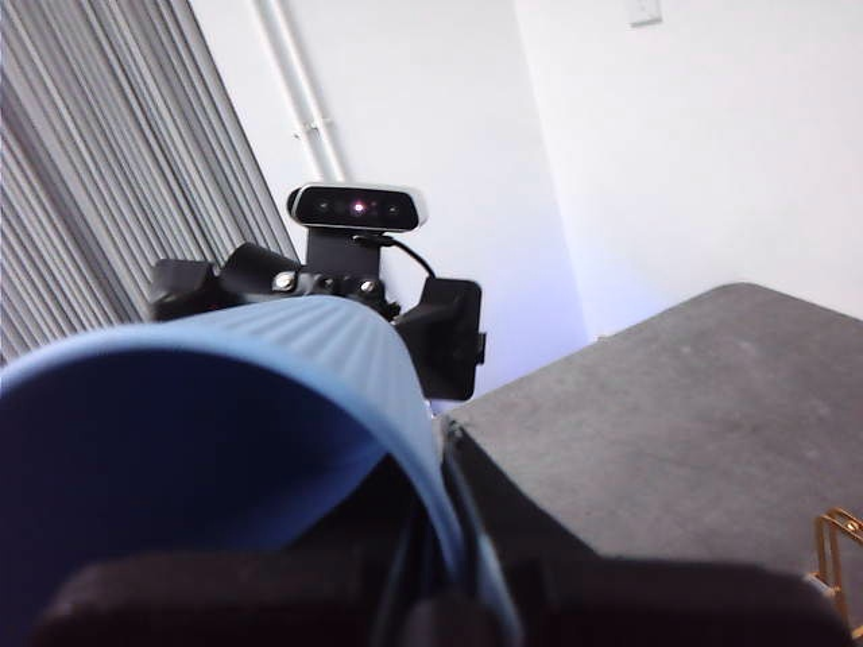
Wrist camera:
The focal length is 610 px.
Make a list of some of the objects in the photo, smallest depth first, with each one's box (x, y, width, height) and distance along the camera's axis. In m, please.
1. gold wire rack: [812, 508, 51, 132]; 0.456 m
2. white pipe: [264, 0, 81, 182]; 1.291 m
3. white pipe: [255, 0, 70, 181]; 1.298 m
4. gray curtain: [0, 0, 297, 361]; 1.321 m

